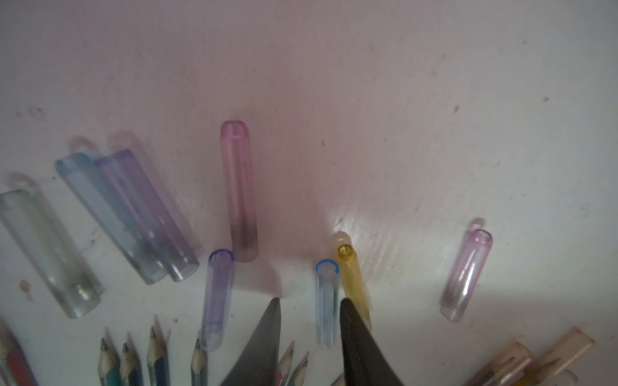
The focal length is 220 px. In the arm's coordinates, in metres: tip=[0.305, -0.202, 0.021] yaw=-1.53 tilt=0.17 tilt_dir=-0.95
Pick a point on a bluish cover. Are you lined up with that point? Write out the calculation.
Bluish cover: at (327, 304)
Going straight down, the gripper lands at: (307, 294)
Gap right in the picture ≈ 0.011 m
Gap up in the picture ≈ -0.007 m
Picture right, in the arm's axes = (cos(yaw), sin(yaw)) = (cos(-1.53), sin(-1.53)) = (0.041, -0.999)
Picture up, in the arm's axes = (-sin(yaw), cos(yaw)) = (0.999, 0.041)
Move = gap right · picture right + gap up · picture up = 0.011 · (0.041, -0.999) + (-0.007) · (0.999, 0.041) = (-0.007, -0.011) m
Goal = tip + move = (0.305, -0.202) + (-0.007, -0.011) = (0.298, -0.213) m
Distance to move = √((-0.007)² + (-0.011)²) = 0.013 m
Lined up (within 0.02 m)? 0.013 < 0.02, so yes
